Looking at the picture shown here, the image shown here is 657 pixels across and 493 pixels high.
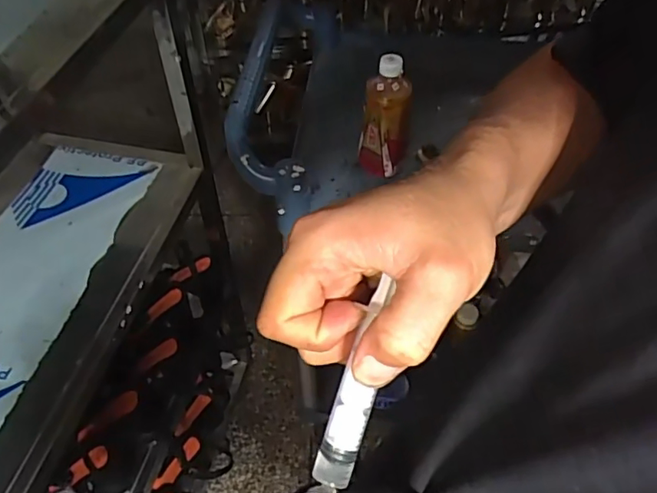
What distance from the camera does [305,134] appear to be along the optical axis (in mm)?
848

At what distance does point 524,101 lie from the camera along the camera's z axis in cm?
35.0

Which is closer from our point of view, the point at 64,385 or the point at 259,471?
the point at 64,385

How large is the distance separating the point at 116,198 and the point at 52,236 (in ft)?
0.353

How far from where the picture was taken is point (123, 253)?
2.717ft

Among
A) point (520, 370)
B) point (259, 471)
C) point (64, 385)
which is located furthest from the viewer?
point (259, 471)

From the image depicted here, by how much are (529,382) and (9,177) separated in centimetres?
90.8

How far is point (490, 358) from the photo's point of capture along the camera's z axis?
30.4 cm

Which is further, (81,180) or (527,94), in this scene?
(81,180)

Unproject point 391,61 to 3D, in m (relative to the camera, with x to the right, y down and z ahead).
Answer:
(0.082, -0.242, 0.726)

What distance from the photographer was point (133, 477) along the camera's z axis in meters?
0.935

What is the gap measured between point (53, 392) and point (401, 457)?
20.53 inches

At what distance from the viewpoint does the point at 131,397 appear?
2.928 feet

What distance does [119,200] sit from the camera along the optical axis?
87.1 centimetres

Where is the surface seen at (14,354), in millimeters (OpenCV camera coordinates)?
(-401, 138, 712)

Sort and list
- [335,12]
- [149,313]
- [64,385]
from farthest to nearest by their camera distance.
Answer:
1. [335,12]
2. [149,313]
3. [64,385]

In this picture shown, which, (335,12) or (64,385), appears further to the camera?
(335,12)

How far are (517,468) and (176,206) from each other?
27.84 inches

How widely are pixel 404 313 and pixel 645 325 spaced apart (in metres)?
0.095

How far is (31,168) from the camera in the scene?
36.71 inches

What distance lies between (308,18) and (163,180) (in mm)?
401

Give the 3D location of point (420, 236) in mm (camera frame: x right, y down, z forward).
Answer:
(38, -4, 232)

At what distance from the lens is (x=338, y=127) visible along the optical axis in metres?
0.868
